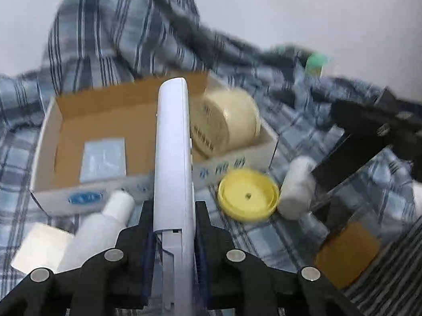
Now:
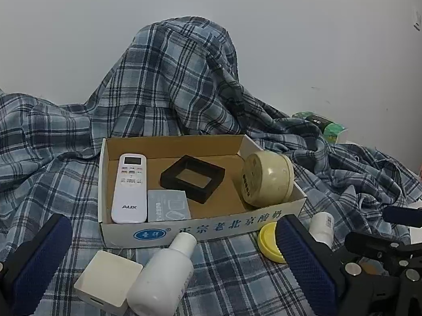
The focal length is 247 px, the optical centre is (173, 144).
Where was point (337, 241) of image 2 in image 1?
[318, 195]
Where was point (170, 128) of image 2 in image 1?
[122, 76]
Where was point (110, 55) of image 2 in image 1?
hidden
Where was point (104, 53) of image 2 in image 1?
[52, 13]
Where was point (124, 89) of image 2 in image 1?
[63, 44]
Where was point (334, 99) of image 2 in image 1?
[319, 30]
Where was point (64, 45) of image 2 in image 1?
[11, 15]
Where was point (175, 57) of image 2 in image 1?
[114, 0]
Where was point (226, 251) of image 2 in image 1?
hidden
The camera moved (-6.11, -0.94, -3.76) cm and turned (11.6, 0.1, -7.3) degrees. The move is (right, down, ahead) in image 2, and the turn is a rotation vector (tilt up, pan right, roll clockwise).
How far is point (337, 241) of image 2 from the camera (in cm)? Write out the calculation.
In image 1: (318, 195)
Lens distortion: too large to triangulate
Depth by eye: about 24.1 cm
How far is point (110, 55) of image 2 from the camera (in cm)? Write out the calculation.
In image 1: hidden, so can't triangulate
Depth by eye: about 46.1 cm
